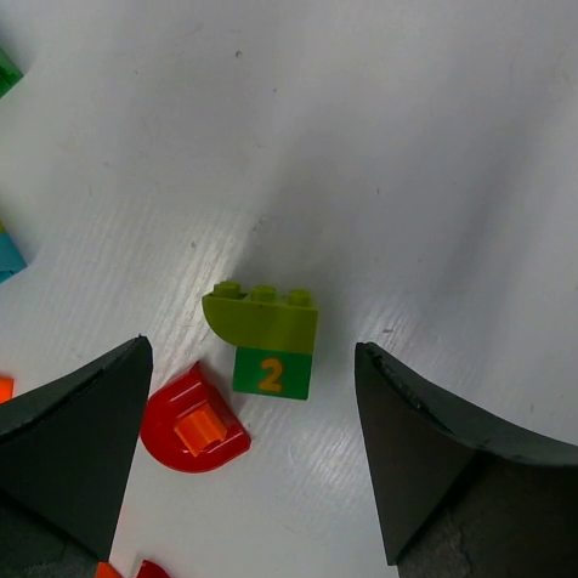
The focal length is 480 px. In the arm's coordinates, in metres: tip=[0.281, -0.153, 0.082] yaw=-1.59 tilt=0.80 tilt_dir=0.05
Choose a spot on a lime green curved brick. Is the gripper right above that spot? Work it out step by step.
Lime green curved brick: pixel (262, 321)
Going straight down, the gripper lands at: (264, 329)
Error right in the image ~ -0.001 m
Error up in the image ~ 0.004 m
Image right, in the arm's axes = (cos(yaw), sin(yaw)) = (cos(-1.59), sin(-1.59)) = (-0.019, -1.000)
Image up, in the arm's axes = (-sin(yaw), cos(yaw)) = (1.000, -0.019)
Move = error right * image right + error up * image up = -0.001 * (-0.019, -1.000) + 0.004 * (1.000, -0.019) = (0.004, 0.001) m
Goal = tip + move = (0.281, -0.153) + (0.004, 0.001) = (0.285, -0.152) m
Length of the move = sqrt(0.004**2 + 0.001**2) = 0.004 m
Lined up (within 0.02 m)? 0.004 < 0.02, so yes
